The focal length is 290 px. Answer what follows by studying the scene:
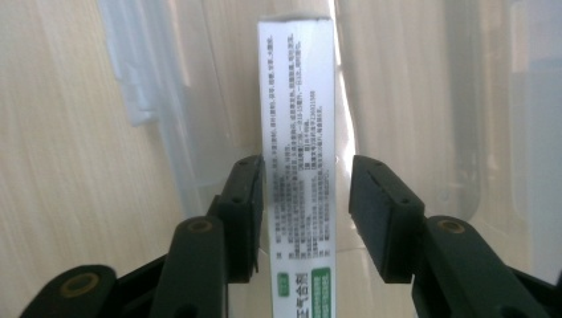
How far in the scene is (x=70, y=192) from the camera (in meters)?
0.21

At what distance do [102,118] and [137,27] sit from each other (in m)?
0.07

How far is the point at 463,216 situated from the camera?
22.9cm

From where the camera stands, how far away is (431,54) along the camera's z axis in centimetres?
20.0

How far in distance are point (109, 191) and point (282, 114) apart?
182 millimetres

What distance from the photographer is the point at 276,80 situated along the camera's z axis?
0.287 feet

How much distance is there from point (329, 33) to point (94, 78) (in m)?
0.18

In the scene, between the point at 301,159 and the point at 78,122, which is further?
the point at 78,122

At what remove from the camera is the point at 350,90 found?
0.20m

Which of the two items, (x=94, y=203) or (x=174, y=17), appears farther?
(x=94, y=203)

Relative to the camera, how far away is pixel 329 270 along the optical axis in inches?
3.98

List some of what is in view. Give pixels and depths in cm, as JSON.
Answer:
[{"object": "carton", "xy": [298, 100], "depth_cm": 8.9}]

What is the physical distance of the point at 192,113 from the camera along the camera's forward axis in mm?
203

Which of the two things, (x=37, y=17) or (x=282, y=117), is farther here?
(x=37, y=17)

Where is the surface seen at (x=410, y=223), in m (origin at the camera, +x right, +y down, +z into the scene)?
(0.032, 0.016, 0.072)

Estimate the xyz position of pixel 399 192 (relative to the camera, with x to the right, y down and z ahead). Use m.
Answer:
(0.032, 0.009, 0.077)

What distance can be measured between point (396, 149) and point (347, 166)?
3.9 cm

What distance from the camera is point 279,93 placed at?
0.09 m
